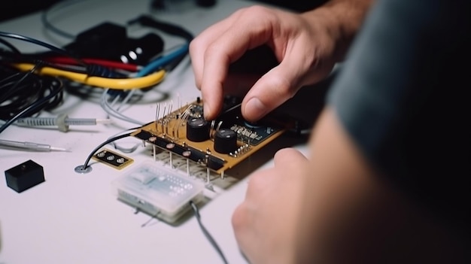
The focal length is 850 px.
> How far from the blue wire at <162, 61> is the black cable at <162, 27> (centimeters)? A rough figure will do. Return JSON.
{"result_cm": 14}
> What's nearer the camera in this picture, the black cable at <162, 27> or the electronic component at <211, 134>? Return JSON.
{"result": "electronic component"}
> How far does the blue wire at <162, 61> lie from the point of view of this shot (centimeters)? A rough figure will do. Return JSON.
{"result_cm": 85}
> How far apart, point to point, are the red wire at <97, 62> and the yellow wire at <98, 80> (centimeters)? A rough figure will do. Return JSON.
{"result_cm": 4}
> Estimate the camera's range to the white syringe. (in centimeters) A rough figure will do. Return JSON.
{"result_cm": 74}
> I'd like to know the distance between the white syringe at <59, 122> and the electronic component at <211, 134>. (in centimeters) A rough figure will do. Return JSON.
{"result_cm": 14}
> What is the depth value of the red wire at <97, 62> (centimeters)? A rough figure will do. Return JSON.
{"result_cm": 83}
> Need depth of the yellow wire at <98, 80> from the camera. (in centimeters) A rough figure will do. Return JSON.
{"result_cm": 79}
